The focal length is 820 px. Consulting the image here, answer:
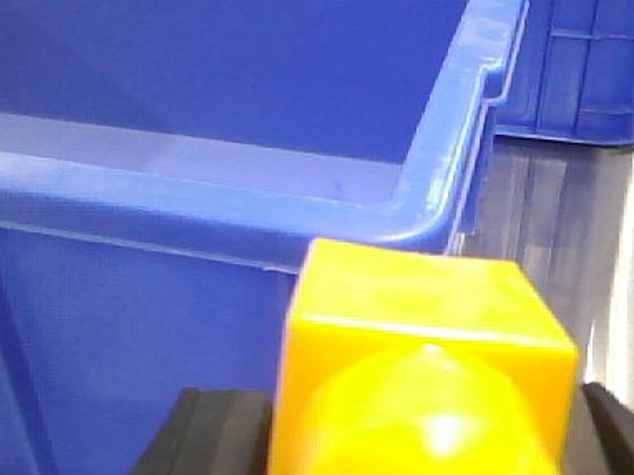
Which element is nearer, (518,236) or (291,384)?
(291,384)

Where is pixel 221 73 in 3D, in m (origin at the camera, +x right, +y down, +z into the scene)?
(-0.065, -0.113, 0.577)

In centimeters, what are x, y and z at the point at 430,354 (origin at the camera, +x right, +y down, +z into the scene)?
(1.2, 1.3, 8.8)

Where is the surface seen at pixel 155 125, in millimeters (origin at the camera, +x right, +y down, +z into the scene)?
(-118, -82, 617)

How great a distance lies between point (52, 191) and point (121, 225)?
0.070 ft

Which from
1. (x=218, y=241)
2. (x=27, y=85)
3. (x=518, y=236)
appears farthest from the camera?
(x=27, y=85)

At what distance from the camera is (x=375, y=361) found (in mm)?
88

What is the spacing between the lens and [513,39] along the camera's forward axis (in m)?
0.318

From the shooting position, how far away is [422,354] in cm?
8.8

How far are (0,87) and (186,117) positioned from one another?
148mm

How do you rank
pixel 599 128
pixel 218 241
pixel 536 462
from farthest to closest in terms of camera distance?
pixel 599 128 > pixel 218 241 > pixel 536 462

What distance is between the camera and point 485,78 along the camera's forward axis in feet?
0.944

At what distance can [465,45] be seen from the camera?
1.007ft

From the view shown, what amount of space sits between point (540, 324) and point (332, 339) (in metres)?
0.025

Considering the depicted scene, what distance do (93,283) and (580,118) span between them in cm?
42.7

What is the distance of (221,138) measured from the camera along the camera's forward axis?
1.983ft

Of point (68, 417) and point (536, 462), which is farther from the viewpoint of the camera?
point (68, 417)

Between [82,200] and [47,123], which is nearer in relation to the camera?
[82,200]

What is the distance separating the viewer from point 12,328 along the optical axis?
27.8cm

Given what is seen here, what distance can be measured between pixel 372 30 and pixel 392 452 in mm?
477

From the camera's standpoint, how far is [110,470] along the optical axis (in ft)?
0.995

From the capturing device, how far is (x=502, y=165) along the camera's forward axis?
568 millimetres

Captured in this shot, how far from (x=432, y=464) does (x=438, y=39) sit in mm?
470
